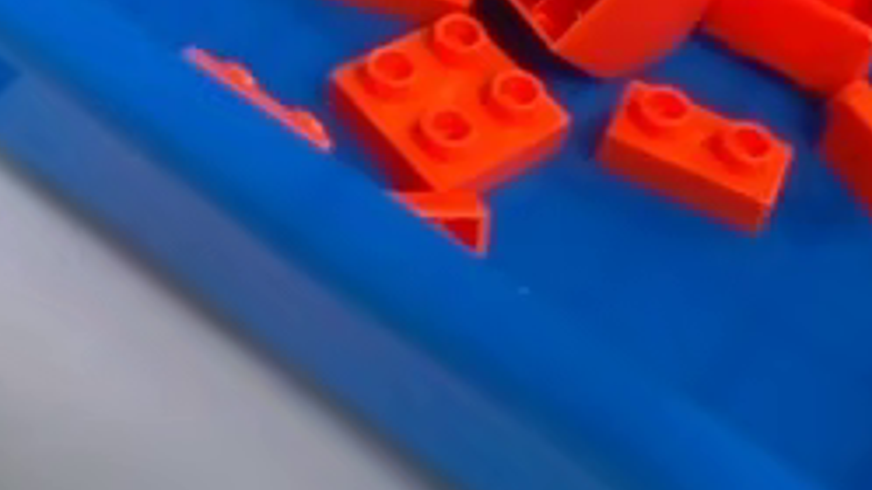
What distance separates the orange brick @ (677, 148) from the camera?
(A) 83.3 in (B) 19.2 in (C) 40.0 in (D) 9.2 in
(D)
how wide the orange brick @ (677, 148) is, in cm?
1.7 cm.
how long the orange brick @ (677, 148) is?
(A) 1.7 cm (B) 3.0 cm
(B)
